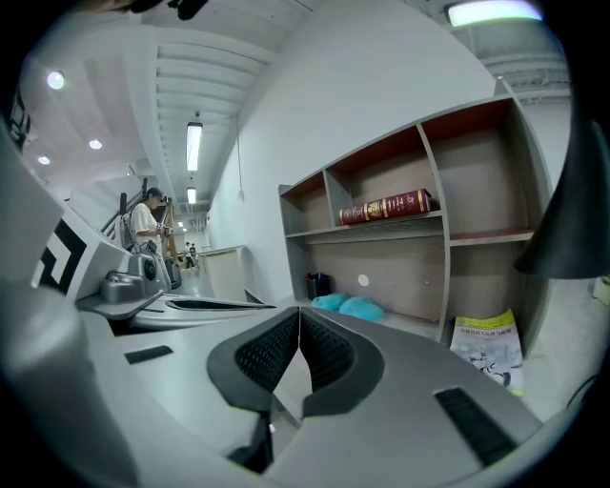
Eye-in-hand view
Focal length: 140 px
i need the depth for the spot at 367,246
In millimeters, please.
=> About 516 millimeters
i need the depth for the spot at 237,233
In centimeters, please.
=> About 177.8 centimeters
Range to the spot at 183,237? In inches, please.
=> About 135.9 inches
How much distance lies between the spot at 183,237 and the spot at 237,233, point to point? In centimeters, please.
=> About 312.7 centimeters
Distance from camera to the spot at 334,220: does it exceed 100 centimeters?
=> No
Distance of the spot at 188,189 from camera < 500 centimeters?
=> Yes
